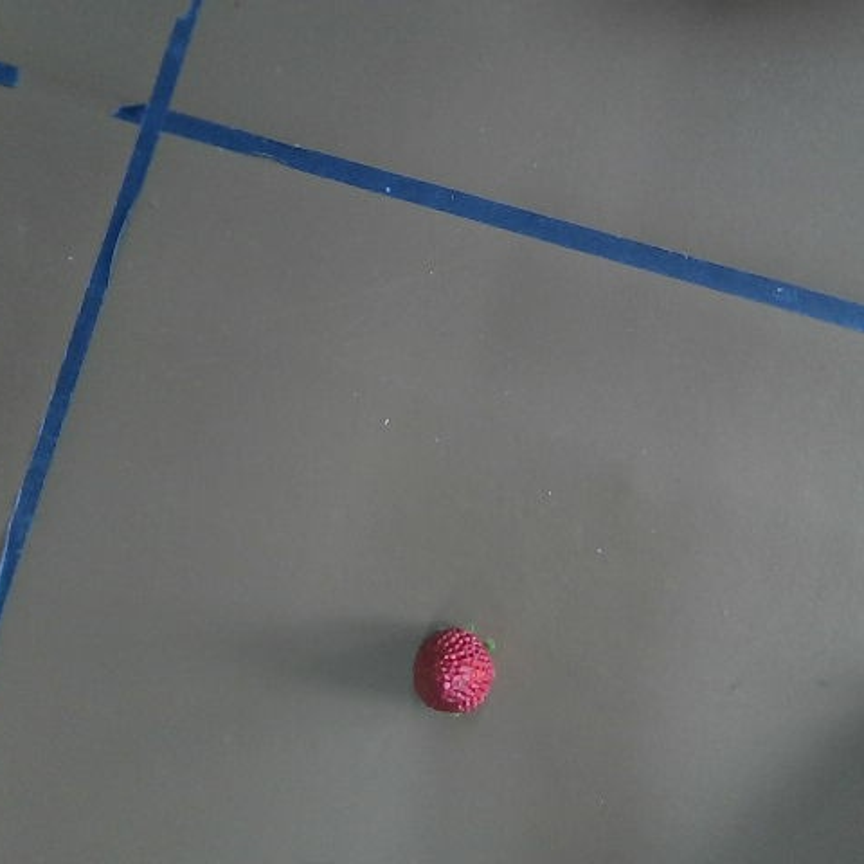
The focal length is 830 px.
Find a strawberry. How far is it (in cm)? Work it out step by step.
Pixel: (452, 665)
Edge pixels: (454, 629), (454, 711)
Apparent span = 711 − 629 = 82 px
Actual span ≈ 3.0 cm
Depth = focal length × actual span ÷ apparent span = 830 × 3.0 ÷ 82 = 30.4 cm
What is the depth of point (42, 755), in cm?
36.0
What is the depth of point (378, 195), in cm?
34.6
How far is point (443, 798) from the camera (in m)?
0.34
